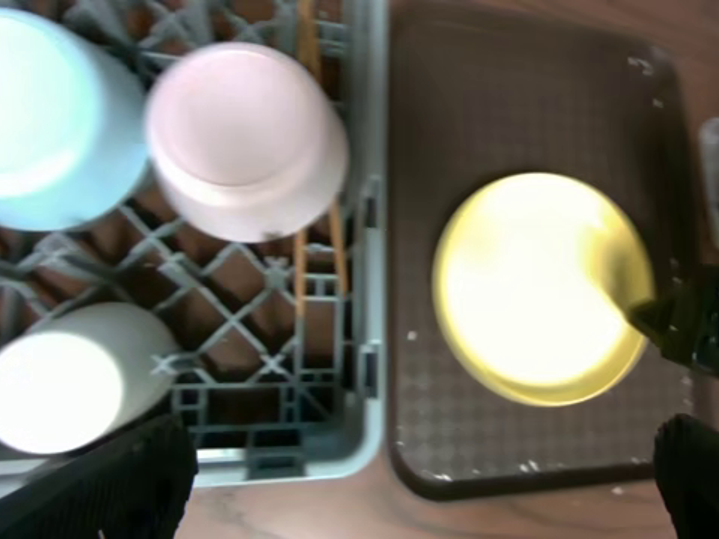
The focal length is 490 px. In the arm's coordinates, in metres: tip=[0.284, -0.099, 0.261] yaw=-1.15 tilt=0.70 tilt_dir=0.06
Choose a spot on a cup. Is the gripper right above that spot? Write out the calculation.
Cup: pixel (71, 382)
Where the gripper would land: (310, 385)
Offset right in the picture ~ -0.116 m
Offset up in the picture ~ 0.005 m
Picture right, in the arm's axes = (cos(yaw), sin(yaw)) = (cos(-1.15), sin(-1.15)) = (0.408, -0.913)
Picture up, in the arm's axes = (-sin(yaw), cos(yaw)) = (0.913, 0.408)
Move = offset right * picture right + offset up * picture up = -0.116 * (0.408, -0.913) + 0.005 * (0.913, 0.408) = (-0.043, 0.108) m
Goal = tip + move = (0.284, -0.099) + (-0.043, 0.108) = (0.241, 0.009) m
Distance to move = sqrt((-0.043)**2 + 0.108**2) = 0.116 m
Lined up (within 0.02 m)? 0.116 >= 0.02, so no
